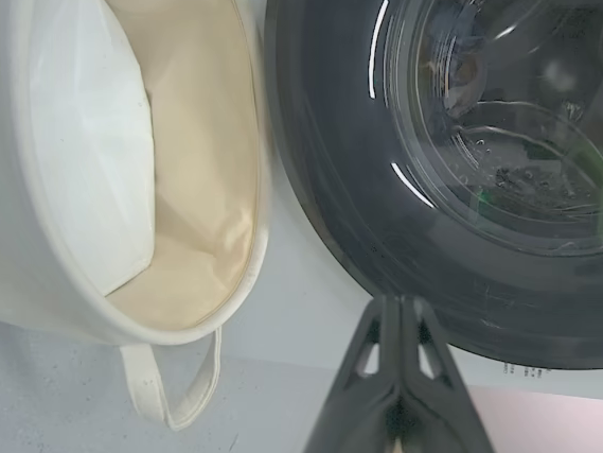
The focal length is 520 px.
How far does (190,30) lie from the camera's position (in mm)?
337

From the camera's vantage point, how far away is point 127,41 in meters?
0.338

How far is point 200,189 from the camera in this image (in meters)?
0.386

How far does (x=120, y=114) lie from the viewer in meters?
0.343

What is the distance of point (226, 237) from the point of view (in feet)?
1.286

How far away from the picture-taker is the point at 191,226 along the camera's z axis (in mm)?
396

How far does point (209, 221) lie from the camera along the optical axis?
0.392 metres

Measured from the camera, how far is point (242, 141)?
1.229 feet

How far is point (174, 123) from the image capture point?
1.210ft
